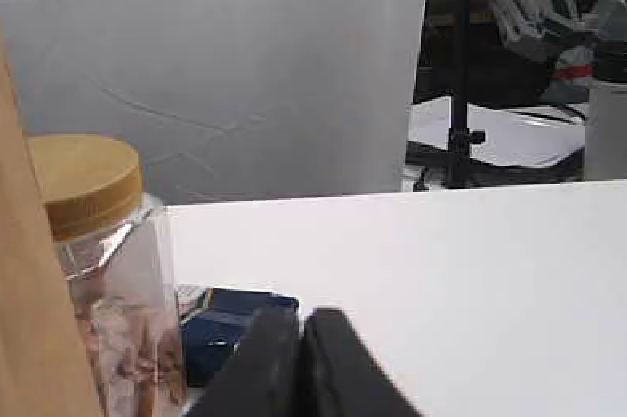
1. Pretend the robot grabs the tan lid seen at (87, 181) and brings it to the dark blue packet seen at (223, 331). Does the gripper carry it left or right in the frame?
Right
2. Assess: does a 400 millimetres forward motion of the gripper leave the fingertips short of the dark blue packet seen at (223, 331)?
No
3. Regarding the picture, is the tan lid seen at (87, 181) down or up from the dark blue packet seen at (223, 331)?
Up
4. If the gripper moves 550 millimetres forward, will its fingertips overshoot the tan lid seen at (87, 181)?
Yes
